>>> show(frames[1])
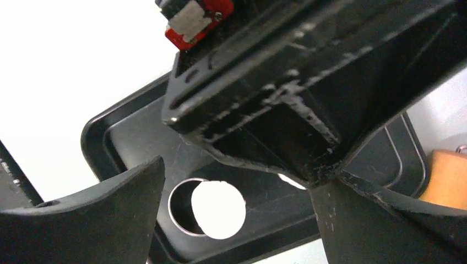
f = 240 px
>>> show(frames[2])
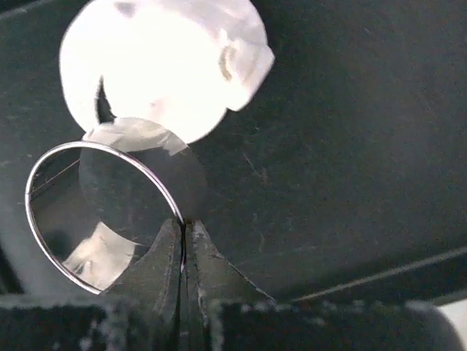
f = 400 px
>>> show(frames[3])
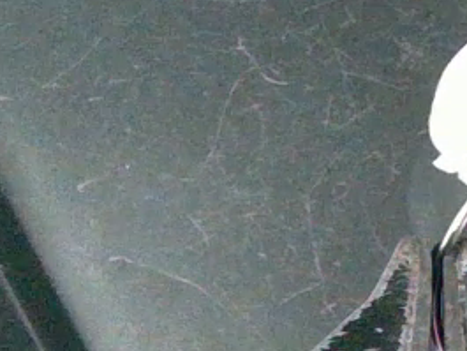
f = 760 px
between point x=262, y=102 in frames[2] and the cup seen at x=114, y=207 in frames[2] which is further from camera point x=262, y=102 in frames[2]
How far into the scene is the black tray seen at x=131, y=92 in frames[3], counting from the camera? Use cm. 24.7 centimetres
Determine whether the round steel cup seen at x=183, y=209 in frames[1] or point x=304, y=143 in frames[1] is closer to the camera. point x=304, y=143 in frames[1]
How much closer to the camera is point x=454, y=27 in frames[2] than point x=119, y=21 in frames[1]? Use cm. 5.7 centimetres
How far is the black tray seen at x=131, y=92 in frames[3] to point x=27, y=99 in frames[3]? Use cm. 3.2 centimetres
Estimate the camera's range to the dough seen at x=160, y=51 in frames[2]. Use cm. 19.5 centimetres
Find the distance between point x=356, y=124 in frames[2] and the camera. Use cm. 23.0 centimetres
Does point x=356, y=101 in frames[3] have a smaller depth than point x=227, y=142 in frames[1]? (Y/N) N
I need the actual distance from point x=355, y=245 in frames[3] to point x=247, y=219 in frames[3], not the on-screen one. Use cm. 3.4 centimetres
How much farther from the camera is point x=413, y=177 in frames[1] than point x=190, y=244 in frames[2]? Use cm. 13.5 centimetres
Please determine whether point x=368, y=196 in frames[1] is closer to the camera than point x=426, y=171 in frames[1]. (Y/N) Y
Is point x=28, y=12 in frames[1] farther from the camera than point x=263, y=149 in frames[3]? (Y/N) Y
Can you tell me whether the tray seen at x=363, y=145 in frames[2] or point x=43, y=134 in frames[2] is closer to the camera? point x=43, y=134 in frames[2]
